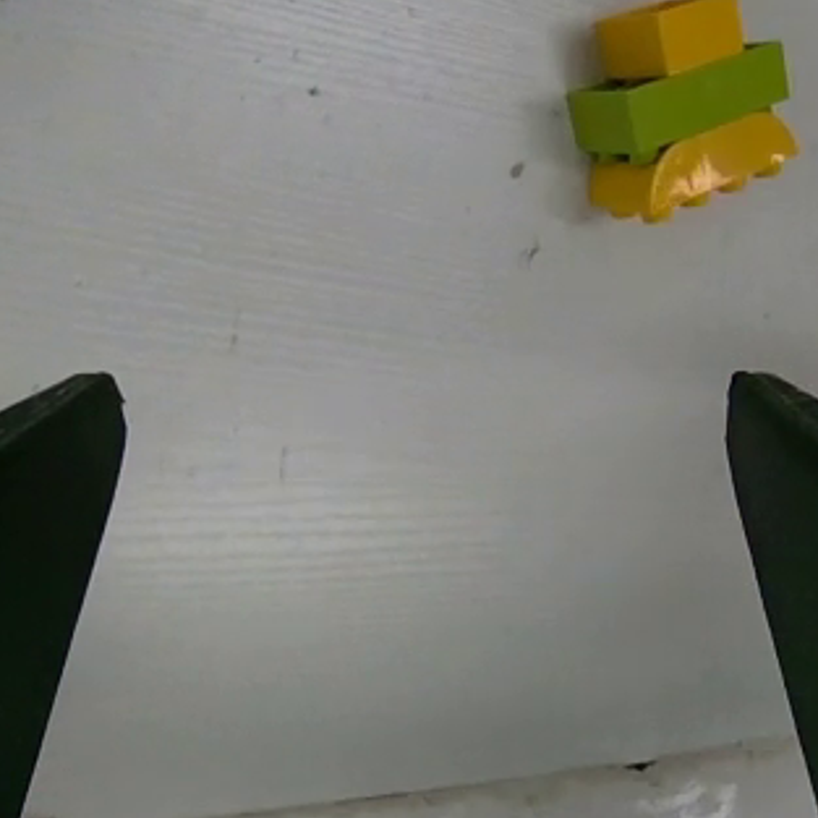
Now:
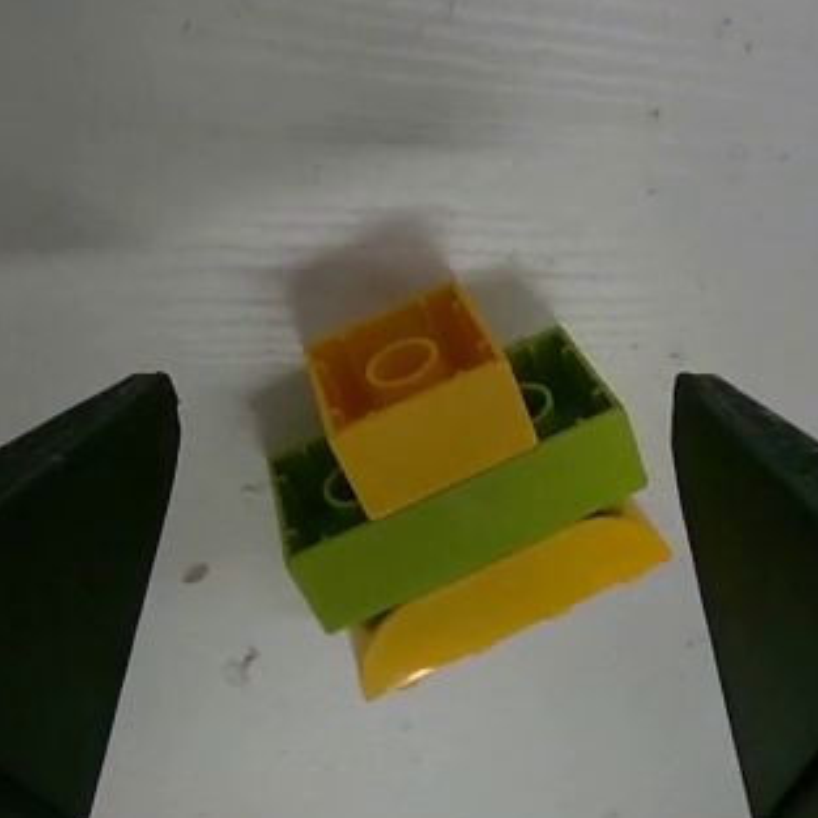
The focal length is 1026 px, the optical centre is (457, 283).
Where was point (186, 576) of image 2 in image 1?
[511, 172]
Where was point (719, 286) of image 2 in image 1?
[786, 42]
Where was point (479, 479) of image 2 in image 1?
[719, 63]
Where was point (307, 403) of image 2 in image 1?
[592, 58]
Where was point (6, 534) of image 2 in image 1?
on the gripper
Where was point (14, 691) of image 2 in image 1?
on the gripper
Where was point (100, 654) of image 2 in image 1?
on the gripper
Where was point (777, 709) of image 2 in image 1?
on the gripper
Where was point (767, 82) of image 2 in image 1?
out of view
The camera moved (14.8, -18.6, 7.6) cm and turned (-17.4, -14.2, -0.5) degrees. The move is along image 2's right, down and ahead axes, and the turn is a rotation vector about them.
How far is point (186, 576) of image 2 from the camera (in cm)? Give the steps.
Same point in image 1: (511, 172)
Lens distortion: small
Corrected for the turn = (511, 172) rotated by (17.4, 14.2, 0.5) degrees = (796, -179)
Disparity in y = -179 − 576 = -755 px
Pixels from centre = -179 − 283 = -462 px
Depth = (focal length × move down − pixels from centre × move ahead) / disparity = (1026 × (-18.6) − (-462) × 7.6) / (-755) = (-19083.6 − (-3511.2)) / (-755) = -15572.4 / (-755) = 20.6 cm
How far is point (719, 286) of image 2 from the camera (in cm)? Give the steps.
Same point in image 1: (786, 42)
Lens distortion: small
Corrected for the turn = (786, 42) rotated by (17.4, 14.2, 0.5) degrees = (1179, -383)
Disparity in y = -383 − 286 = -669 px
Pixels from centre = -383 − 283 = -666 px
Depth = (focal length × move down − pixels from centre × move ahead) / disparity = (1026 × (-18.6) − (-666) × 7.6) / (-669) = (-19083.6 − (-5061.6)) / (-669) = -14022 / (-669) = 21.0 cm
